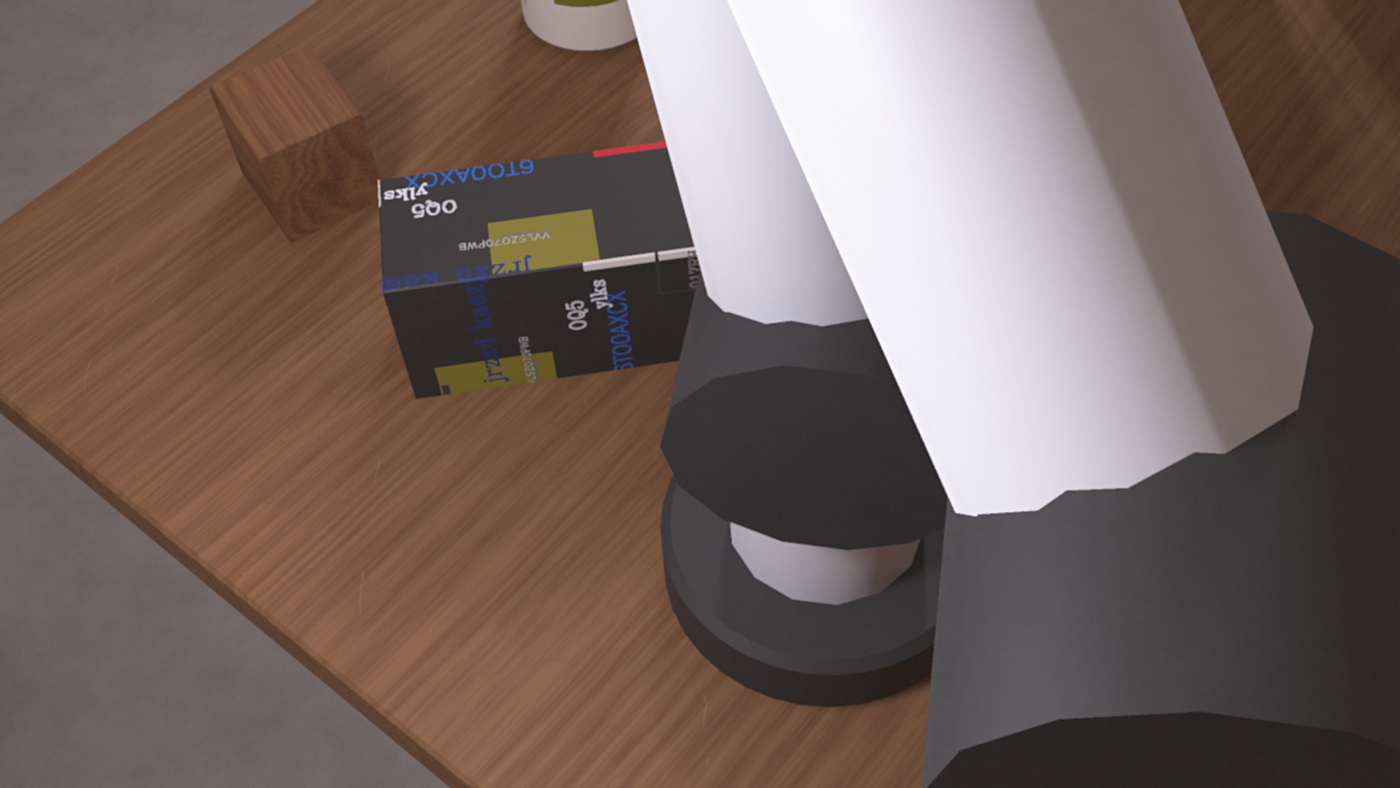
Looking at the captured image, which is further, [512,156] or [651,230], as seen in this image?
[512,156]

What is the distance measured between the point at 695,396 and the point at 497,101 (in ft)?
1.244

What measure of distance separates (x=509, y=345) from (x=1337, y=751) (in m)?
0.449

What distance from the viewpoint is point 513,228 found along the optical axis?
609 mm

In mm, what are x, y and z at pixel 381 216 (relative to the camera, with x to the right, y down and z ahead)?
(-131, -73, 615)

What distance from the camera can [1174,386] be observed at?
246mm

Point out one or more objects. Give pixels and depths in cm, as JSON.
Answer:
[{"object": "box", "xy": [537, 268], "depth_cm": 59.6}]

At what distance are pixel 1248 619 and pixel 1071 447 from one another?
0.133ft

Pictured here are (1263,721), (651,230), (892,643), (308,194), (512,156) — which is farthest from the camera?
(512,156)

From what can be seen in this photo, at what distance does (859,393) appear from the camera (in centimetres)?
41.3

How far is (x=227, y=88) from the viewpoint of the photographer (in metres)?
0.689

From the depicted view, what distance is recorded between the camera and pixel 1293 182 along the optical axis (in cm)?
71.0

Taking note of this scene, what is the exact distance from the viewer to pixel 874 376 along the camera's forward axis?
0.407m

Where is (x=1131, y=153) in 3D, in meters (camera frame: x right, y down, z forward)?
(0.070, -0.039, 0.244)

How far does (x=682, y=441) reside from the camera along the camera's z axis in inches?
17.62

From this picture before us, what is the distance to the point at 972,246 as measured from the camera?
249 mm

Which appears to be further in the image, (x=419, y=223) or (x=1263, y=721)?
(x=419, y=223)

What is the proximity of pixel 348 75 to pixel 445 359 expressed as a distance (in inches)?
8.78
